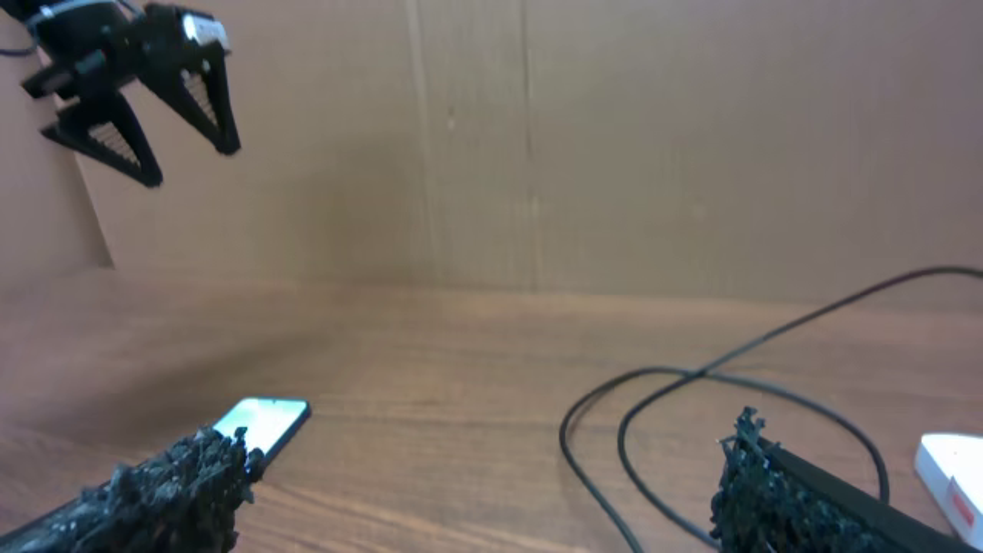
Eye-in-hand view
- Depth estimate for the phone near (x=271, y=417), please.
1) 81.5 centimetres 2) 43.9 centimetres
- 2
- Gripper needs to go left or right to reach the phone near (x=271, y=417)?
1) right 2) left
- 2
